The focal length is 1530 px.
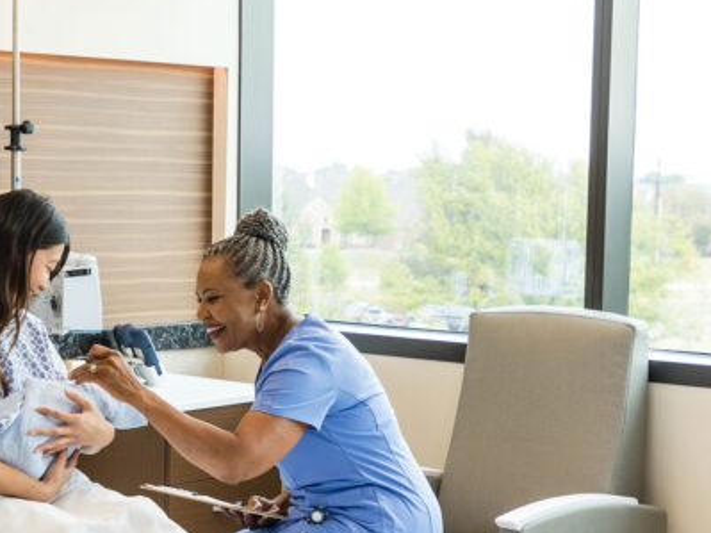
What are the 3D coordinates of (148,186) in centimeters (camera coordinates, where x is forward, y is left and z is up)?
(447, 61, 24)

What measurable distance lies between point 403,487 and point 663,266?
146cm

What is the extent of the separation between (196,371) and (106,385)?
2.01 metres

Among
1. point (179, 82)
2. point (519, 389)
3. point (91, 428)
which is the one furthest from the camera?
point (179, 82)

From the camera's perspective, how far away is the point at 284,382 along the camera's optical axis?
8.72 ft

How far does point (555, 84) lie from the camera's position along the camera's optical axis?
4.18 metres

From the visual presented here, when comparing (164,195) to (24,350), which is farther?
(164,195)

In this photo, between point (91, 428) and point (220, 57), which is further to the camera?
point (220, 57)

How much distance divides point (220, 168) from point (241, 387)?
993 mm

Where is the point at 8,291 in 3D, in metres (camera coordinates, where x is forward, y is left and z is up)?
(2.57, 0.59, -0.04)

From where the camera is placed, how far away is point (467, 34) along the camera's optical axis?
4.37m

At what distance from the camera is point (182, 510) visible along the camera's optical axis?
12.7 ft

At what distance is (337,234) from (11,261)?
2.22 m

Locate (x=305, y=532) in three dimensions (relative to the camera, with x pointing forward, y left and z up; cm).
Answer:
(277, 9, -48)

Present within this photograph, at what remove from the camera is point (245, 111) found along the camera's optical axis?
15.3 feet

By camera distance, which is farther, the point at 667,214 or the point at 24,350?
the point at 667,214

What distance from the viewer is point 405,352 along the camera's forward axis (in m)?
4.32

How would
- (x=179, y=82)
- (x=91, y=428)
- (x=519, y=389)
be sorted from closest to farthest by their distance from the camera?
1. (x=91, y=428)
2. (x=519, y=389)
3. (x=179, y=82)

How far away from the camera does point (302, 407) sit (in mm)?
2657

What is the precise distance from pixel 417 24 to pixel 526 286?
33.3 inches

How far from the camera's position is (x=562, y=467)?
3648 millimetres

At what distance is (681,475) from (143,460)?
132 centimetres

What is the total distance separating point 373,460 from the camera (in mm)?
2761
